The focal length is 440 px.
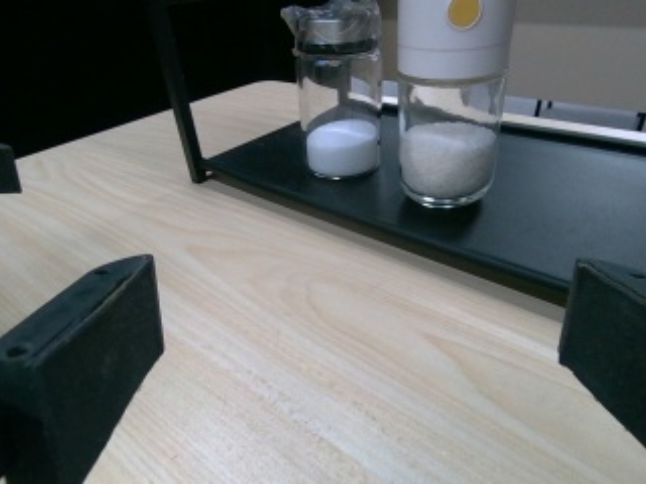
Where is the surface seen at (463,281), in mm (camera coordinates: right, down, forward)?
(75, 21, 235)

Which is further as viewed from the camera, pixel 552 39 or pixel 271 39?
pixel 552 39

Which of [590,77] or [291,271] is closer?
[291,271]

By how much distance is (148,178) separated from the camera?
0.372 m

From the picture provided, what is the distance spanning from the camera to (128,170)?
1.277 ft

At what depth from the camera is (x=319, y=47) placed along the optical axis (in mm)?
274

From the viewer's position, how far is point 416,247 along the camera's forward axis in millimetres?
263

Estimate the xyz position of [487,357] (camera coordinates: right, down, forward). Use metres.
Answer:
(0.071, 0.050, 0.190)

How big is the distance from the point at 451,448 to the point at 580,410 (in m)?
0.054

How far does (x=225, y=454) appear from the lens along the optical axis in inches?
6.27

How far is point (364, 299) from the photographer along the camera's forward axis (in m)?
0.227

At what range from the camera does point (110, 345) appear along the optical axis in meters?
0.064

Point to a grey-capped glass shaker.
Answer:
(340,95)

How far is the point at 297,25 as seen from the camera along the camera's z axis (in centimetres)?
27.6

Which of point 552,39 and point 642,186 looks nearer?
point 642,186

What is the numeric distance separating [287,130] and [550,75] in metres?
1.359

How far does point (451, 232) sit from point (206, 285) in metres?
0.143

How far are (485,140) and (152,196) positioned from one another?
245mm
